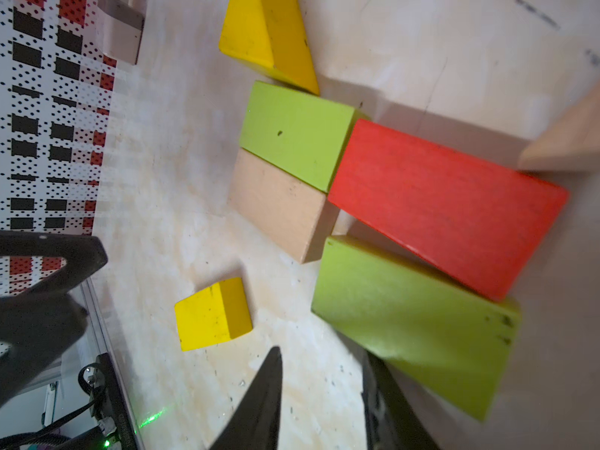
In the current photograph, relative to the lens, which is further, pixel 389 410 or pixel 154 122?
pixel 154 122

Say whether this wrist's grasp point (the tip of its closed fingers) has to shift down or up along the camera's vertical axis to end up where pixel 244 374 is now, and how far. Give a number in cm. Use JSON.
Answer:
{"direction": "down", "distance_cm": 3.4}

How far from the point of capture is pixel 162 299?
0.230 m

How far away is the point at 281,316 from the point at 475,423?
0.086m

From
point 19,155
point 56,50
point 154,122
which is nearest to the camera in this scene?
point 154,122

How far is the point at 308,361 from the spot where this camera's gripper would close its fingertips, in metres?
0.028

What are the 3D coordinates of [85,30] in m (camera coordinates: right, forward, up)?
(-0.269, 0.330, 0.228)

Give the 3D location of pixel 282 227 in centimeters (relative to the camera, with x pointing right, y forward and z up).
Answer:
(-0.7, 11.1, -0.1)

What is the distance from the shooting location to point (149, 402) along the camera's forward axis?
0.253 metres

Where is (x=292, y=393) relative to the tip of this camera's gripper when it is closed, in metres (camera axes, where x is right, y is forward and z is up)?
(-0.010, 0.033, -0.030)

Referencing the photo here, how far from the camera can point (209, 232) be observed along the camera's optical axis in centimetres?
17.7

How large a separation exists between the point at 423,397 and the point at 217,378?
0.449 feet

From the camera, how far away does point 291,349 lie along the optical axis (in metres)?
0.129

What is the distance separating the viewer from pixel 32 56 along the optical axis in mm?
315

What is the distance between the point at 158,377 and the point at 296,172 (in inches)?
9.29

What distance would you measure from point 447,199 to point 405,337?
1.60 inches

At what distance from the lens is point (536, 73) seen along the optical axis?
0.213ft

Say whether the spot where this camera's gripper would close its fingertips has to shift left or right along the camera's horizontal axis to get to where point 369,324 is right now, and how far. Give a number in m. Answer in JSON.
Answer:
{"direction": "right", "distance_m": 0.017}

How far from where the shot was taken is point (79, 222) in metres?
0.446

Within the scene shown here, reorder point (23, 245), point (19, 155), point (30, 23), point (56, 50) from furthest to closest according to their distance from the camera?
point (19, 155)
point (56, 50)
point (30, 23)
point (23, 245)

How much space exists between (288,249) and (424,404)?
0.072 meters

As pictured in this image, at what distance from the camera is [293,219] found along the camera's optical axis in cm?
10.6

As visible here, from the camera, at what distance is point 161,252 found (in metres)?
0.230

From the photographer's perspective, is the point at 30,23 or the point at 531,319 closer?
the point at 531,319

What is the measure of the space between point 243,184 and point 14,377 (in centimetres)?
9.5

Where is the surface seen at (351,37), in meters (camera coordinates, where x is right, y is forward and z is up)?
(0.021, 0.102, 0.072)

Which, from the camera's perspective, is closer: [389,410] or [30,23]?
[389,410]
